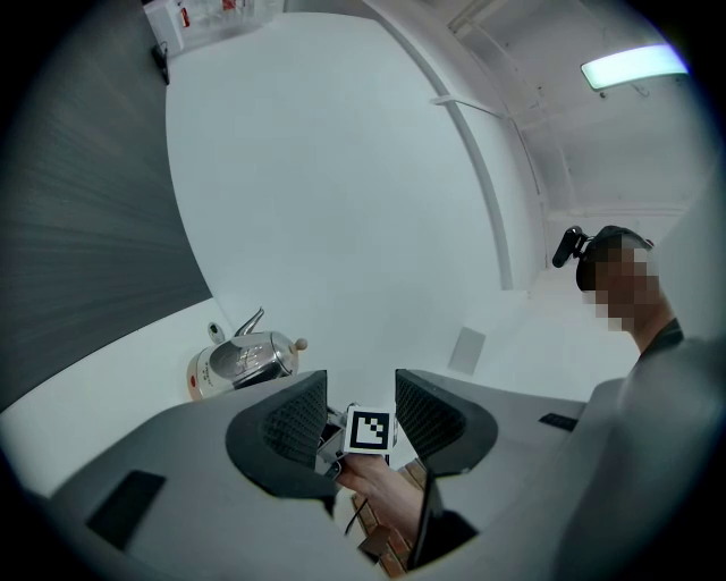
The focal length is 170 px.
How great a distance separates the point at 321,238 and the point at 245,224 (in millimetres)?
238

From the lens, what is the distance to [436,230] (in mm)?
698

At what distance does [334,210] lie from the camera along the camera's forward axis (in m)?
0.531

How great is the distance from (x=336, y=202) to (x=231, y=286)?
0.422m

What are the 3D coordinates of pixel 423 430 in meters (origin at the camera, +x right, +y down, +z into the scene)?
(0.034, 0.082, 0.077)

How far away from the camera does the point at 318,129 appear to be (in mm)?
471

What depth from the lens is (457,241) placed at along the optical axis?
0.755 metres

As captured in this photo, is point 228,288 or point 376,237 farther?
point 376,237

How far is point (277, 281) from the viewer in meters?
0.490

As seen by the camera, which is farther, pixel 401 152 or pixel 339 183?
pixel 401 152

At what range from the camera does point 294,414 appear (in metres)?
0.072

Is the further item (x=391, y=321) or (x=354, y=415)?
(x=391, y=321)

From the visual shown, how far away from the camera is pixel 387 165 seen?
58.2cm

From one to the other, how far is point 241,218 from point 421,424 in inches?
23.58

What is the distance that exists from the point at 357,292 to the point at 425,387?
1.687 feet

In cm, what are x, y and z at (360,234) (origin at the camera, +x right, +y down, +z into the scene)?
(-0.9, -18.0, 57.3)

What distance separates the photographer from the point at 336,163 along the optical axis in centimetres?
51.3

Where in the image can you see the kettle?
(241,362)
